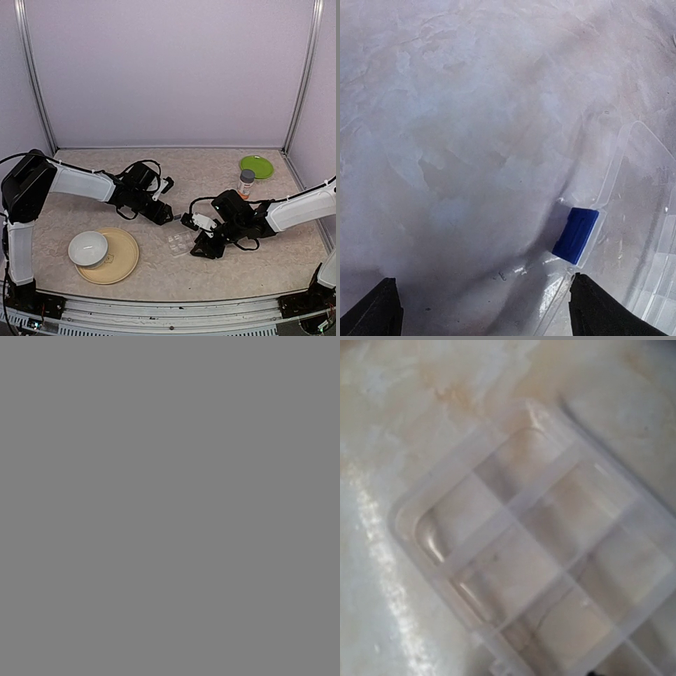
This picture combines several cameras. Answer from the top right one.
Along the gripper's pointing direction, the box located at column 660, row 231 lies ahead of the fingertips by 3.3 centimetres.
To bring the tool in line with the box located at column 660, row 231, nudge it right.
